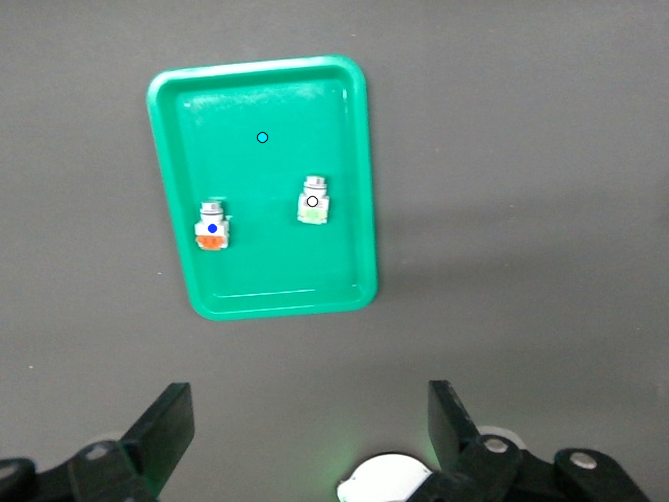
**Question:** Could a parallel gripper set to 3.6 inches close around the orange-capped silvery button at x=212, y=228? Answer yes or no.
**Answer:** Yes

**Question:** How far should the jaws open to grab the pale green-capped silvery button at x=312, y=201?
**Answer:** 1.5 inches wide.

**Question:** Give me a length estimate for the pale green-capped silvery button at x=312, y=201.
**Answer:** It comes to about 2.5 inches.

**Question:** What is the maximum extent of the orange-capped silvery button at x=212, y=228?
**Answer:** It measures roughly 2.6 inches.

